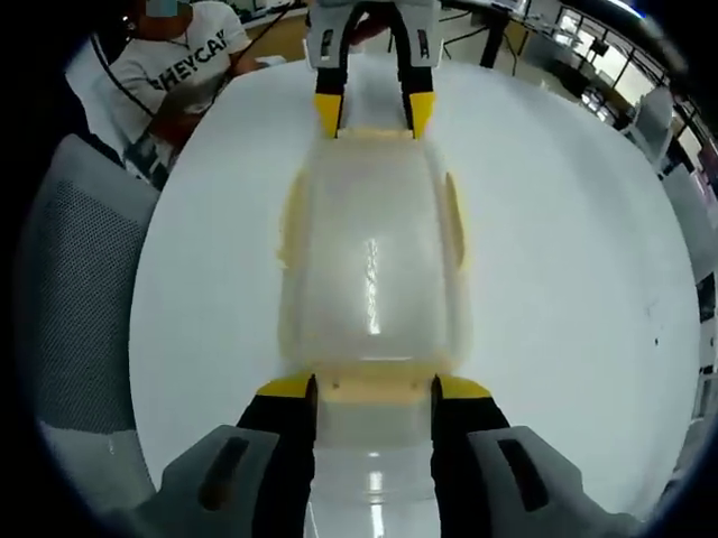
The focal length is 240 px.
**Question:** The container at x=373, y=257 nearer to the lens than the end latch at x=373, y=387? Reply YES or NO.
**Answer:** NO.

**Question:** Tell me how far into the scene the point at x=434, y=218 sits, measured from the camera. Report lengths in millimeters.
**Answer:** Approx. 155 millimeters.

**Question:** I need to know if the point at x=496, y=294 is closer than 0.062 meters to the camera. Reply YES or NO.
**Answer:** NO.

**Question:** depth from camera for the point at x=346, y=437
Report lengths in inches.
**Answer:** Approx. 4 inches.

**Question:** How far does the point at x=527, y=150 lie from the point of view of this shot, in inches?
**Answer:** Approx. 7 inches.

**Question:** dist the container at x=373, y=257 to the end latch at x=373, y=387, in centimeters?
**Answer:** Approx. 8 centimeters.

